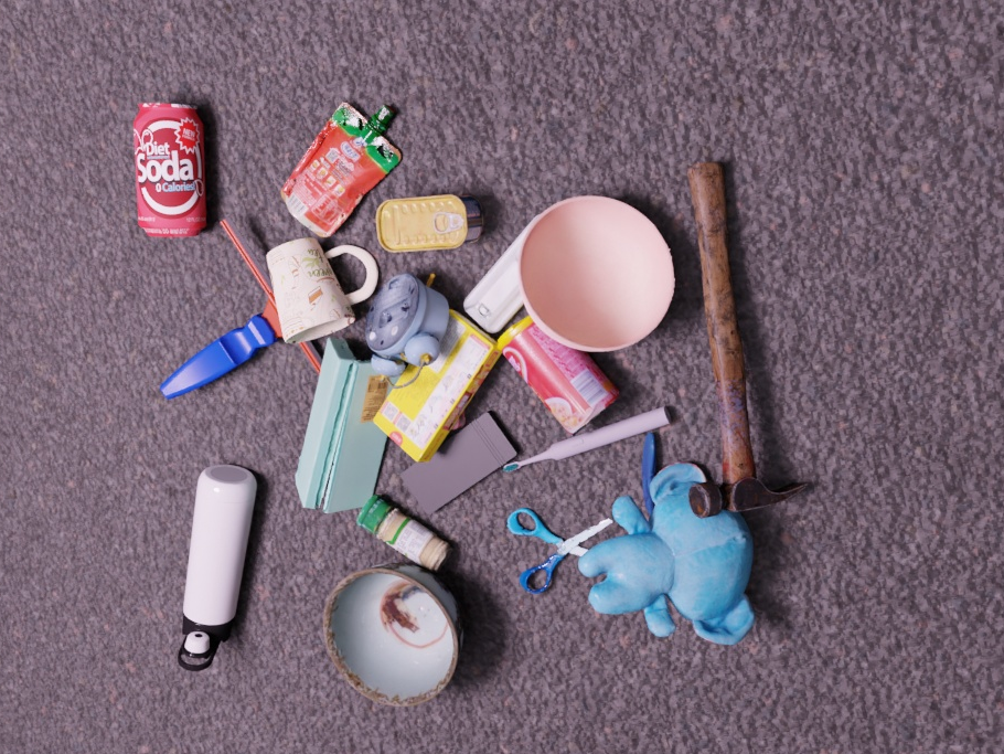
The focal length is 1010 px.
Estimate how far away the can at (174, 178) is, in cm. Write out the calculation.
Edge pixels: (167, 103), (172, 237)
Physical size: about 15.1 cm
Size in the image = sqrt((172 - 167)^2 + (237 - 103)^2) = 134 px
Depth = focal length * physical size / size in the image = 1010 * 15.1 / 134 = 113.8 cm
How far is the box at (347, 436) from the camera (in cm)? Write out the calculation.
Edge pixels: (344, 339), (305, 508)
Physical size: about 19.4 cm
Size in the image = sqrt((344 - 305)^2 + (508 - 339)^2) = 173 px
Depth = focal length * physical size / size in the image = 1010 * 19.4 / 173 = 113.3 cm
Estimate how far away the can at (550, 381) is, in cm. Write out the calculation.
Edge pixels: (518, 321), (596, 416)
Physical size: about 12.5 cm
Size in the image = sqrt((596 - 518)^2 + (416 - 321)^2) = 123 px
Depth = focal length * physical size / size in the image = 1010 * 12.5 / 123 = 102.6 cm
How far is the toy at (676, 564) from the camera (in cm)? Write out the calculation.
Edge pixels: (667, 465), (667, 636)
Physical size: about 16.8 cm
Size in the image = 636 - 465 = 171 px
Depth = focal length * physical size / size in the image = 1010 * 16.8 / 171 = 99.2 cm
